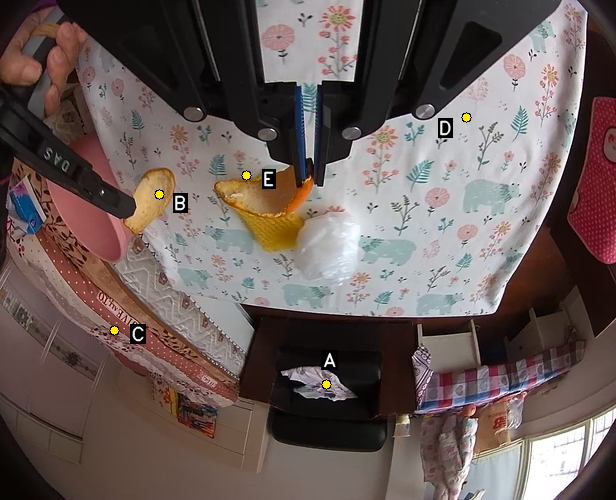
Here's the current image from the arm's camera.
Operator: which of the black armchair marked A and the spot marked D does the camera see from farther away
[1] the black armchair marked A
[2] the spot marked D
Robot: 1
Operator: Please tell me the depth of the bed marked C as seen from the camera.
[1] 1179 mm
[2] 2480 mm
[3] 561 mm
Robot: 3
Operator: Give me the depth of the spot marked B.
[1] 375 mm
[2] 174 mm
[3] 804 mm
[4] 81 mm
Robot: 2
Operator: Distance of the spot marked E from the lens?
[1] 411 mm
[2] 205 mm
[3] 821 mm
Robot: 2
